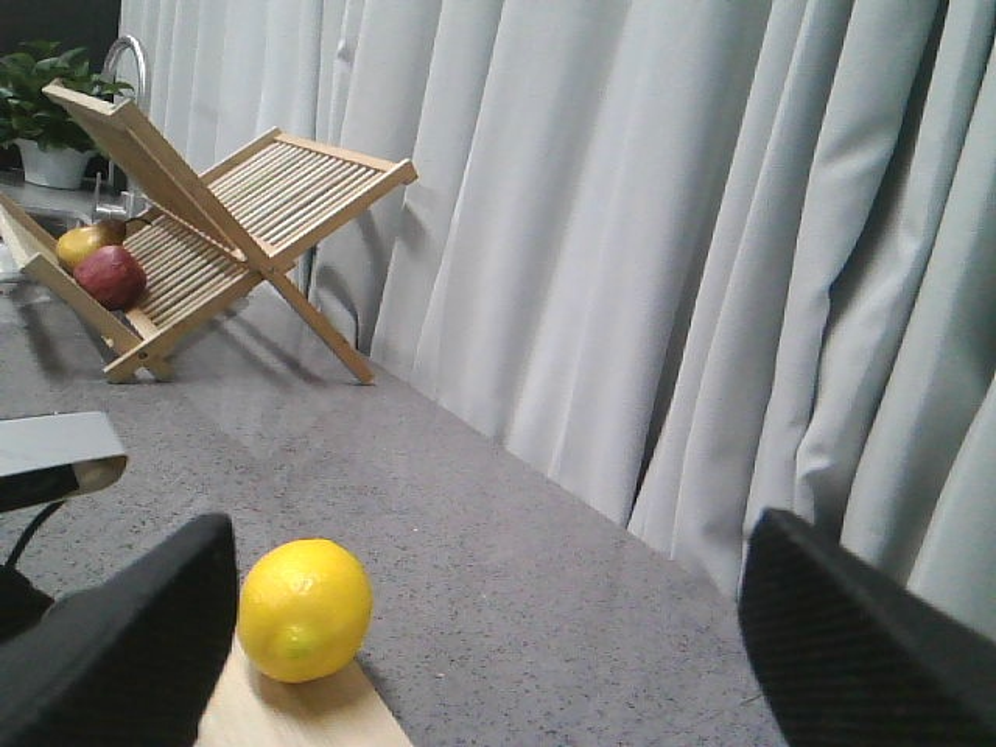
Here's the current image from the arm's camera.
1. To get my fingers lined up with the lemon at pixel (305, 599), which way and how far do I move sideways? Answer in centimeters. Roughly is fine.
left: 9
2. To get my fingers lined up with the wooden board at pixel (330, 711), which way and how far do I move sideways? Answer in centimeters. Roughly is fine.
left: 8
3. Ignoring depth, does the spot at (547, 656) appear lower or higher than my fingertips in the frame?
lower
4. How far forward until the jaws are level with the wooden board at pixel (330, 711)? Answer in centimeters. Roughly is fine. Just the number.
18
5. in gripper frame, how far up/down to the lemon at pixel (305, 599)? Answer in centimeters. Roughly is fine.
down: 16
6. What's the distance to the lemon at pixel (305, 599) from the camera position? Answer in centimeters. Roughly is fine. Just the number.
35
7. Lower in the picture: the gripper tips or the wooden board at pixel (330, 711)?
the wooden board at pixel (330, 711)
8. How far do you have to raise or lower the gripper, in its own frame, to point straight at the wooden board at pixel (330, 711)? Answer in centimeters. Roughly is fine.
down: 22
